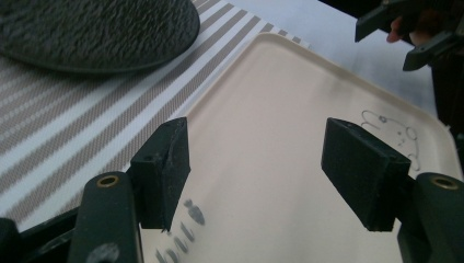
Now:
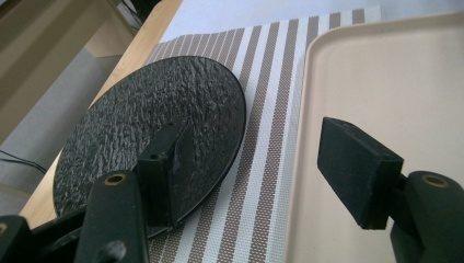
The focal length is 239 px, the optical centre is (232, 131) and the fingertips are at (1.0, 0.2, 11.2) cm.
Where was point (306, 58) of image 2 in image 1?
[250, 42]
